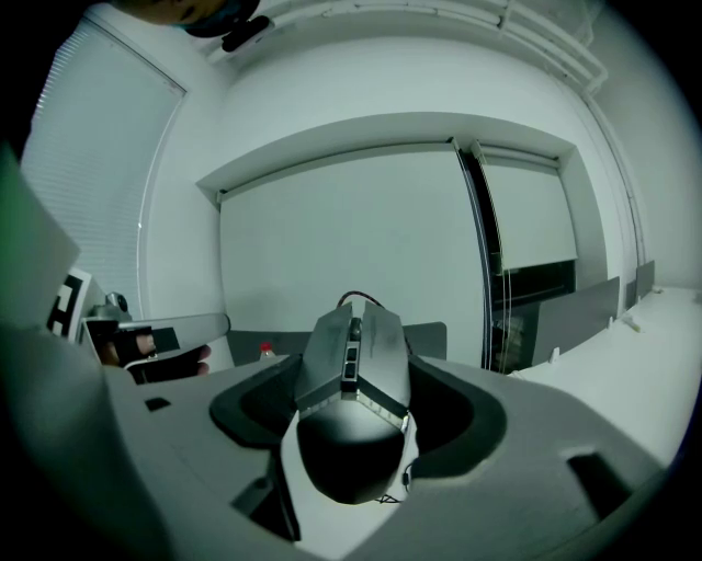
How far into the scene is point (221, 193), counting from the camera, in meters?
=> Roughly 0.750 meters.
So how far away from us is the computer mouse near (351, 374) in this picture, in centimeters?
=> About 8.8 centimeters from the camera.
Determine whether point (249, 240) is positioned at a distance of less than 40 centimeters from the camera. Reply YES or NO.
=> NO.
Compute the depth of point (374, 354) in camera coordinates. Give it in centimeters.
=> Depth: 9.6 centimeters.
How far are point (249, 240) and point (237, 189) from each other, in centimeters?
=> 32.8 centimeters or so.
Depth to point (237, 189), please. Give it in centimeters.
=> Roughly 73.0 centimeters.
